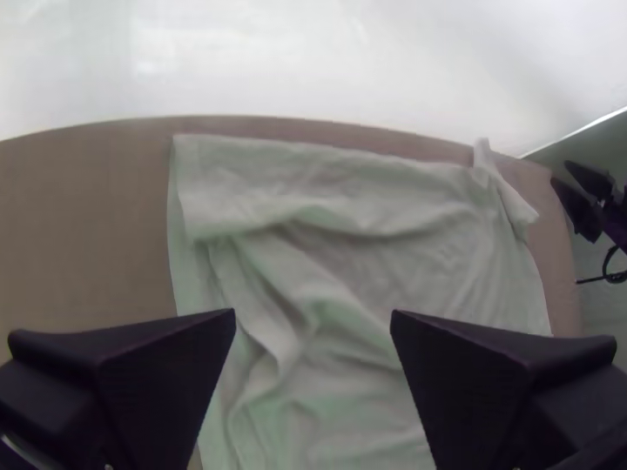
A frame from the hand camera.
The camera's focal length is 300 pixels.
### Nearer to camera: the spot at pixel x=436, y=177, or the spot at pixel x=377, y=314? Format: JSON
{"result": "spot at pixel x=377, y=314"}

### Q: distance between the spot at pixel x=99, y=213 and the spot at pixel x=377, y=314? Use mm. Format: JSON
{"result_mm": 255}

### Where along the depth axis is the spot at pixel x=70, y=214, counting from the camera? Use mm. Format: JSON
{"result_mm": 175}

